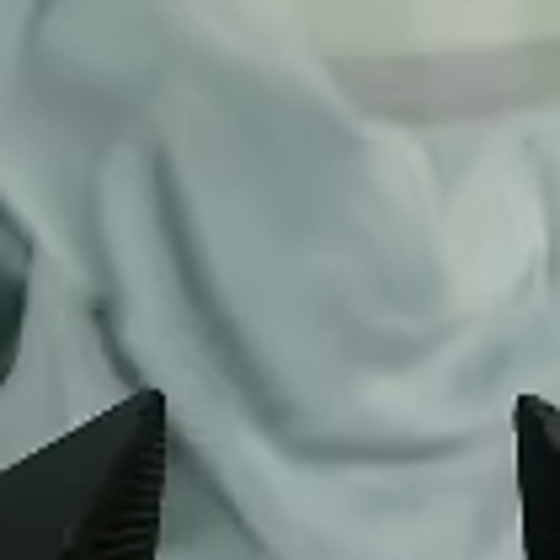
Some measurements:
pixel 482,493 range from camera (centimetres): 36.1
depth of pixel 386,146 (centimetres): 34.7
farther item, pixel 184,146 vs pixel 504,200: pixel 504,200
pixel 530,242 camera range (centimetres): 38.1
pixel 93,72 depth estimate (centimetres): 30.5
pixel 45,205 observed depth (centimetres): 30.0
